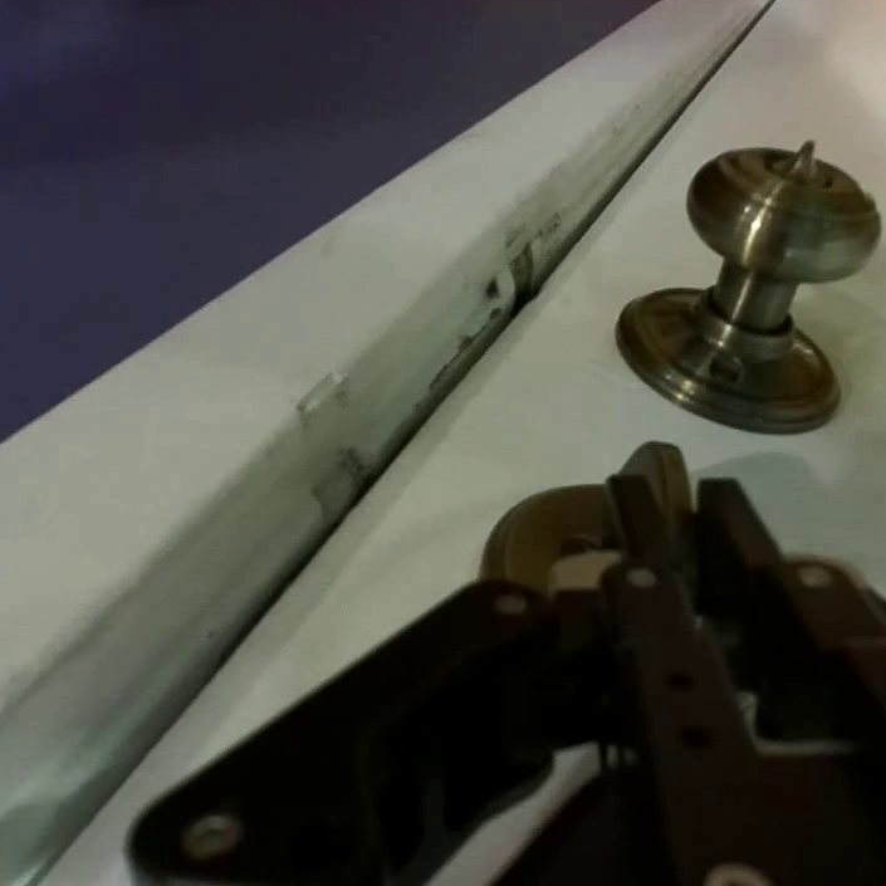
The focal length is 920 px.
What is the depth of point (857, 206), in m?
0.239
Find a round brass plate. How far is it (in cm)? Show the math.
Location: (772, 397)
Edge pixels: (618, 320), (834, 408)
Apparent size = sqrt((834 - 618)^2 + (408 - 320)^2) = 233 px
Physical size ≈ 6.7 cm
Depth = focal length * physical size / apparent size = 920 * 6.7 / 233 = 26.5 cm
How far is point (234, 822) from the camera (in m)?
0.085
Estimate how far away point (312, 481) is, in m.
0.188
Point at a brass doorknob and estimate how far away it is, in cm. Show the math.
Location: (783, 215)
Edge pixels: (714, 419), (780, 150)
Apparent size = sqrt((780 - 714)^2 + (419 - 150)^2) = 277 px
Physical size ≈ 7.4 cm
Depth = focal length * physical size / apparent size = 920 * 7.4 / 277 = 24.6 cm
